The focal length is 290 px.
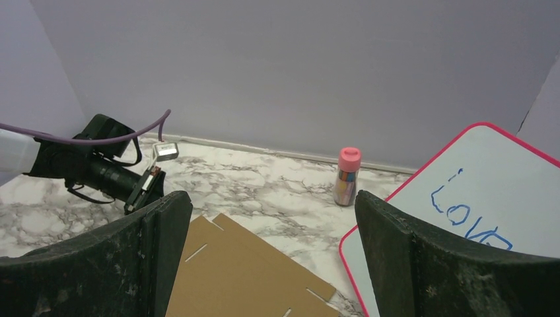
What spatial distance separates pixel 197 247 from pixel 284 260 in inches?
6.40

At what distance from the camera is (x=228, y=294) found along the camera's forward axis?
0.451 m

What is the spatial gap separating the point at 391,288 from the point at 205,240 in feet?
1.595

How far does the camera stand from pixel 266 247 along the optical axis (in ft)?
1.718

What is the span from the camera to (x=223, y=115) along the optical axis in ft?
2.575

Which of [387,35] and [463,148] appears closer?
[463,148]

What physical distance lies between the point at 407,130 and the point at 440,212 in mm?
327

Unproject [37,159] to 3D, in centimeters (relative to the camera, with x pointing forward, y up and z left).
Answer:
(40.8, 0.1, 35.2)

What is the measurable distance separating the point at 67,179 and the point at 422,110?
0.697 metres

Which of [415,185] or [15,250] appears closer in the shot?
[415,185]

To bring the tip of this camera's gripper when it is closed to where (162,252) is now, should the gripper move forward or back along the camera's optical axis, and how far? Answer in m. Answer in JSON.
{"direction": "back", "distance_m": 0.036}

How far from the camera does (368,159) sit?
0.742 m

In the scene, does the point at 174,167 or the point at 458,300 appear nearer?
the point at 458,300

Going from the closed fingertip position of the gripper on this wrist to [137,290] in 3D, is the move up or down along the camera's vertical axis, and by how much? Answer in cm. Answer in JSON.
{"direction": "down", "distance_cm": 2.5}

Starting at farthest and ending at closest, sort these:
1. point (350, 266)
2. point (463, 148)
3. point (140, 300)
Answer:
point (350, 266) > point (463, 148) > point (140, 300)

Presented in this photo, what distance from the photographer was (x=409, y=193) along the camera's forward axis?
0.436 meters

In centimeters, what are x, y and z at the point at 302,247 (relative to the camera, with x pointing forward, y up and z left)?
(52.3, -16.0, -3.7)

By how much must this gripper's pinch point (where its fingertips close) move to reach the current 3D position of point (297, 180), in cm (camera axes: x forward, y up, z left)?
(53.4, -2.9, -4.2)

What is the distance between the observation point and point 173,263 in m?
0.125

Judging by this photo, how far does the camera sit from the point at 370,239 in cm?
12.3

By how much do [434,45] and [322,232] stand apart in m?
0.422

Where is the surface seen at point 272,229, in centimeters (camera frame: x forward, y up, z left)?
(56.1, -13.5, 1.8)

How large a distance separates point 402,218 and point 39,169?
0.506m

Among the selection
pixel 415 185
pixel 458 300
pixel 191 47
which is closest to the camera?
pixel 458 300

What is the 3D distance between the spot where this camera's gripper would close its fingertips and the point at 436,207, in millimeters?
329

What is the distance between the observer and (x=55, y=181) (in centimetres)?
69.0

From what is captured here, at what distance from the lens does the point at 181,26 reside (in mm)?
666
